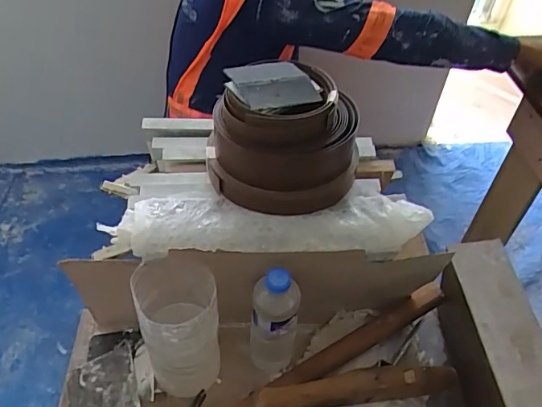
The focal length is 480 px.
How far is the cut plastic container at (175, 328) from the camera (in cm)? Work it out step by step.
Opposite edges: (167, 258), (195, 396)
True size ≈ 18.7 cm
Size in pixels = √((195 - 167)² + (396 - 258)²) = 141 px
Depth = focal length × true size / size in pixels = 480 × 18.7 / 141 = 63.7 cm
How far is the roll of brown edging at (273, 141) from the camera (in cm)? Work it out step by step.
Opposite edges: (205, 150), (358, 150)
True size ≈ 20.3 cm
Size in pixels = 358 - 205 = 153 px
Depth = focal length × true size / size in pixels = 480 × 20.3 / 153 = 63.7 cm
